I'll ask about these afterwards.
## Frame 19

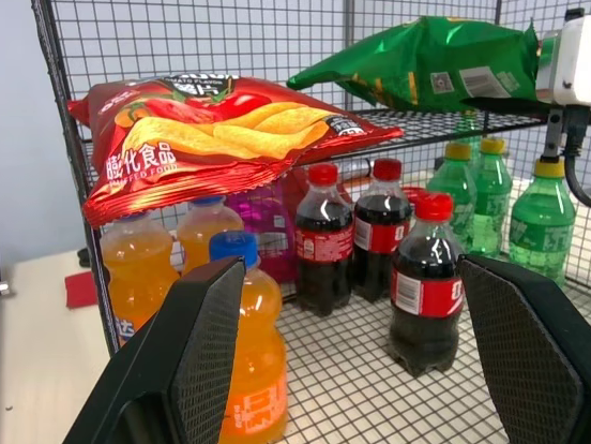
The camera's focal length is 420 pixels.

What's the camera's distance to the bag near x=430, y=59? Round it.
12 inches
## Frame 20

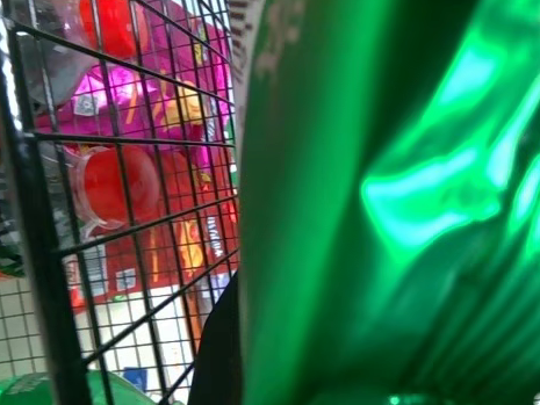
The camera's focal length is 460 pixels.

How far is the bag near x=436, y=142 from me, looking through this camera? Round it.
2 inches
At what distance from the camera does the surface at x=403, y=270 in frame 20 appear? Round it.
2 inches
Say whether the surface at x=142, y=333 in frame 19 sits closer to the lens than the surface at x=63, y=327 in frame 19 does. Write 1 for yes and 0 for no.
1
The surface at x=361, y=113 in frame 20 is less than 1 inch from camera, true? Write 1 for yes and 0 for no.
0
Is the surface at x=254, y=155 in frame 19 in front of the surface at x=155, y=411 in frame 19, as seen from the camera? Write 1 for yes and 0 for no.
0
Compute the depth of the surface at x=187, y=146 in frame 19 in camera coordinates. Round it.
7 inches
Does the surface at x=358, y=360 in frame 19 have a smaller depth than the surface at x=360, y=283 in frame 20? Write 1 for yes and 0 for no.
0
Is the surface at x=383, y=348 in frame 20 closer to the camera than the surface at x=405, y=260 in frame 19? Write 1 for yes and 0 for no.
1
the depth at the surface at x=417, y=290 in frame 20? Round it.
2 inches
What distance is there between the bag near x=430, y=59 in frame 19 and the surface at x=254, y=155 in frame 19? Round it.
7 inches
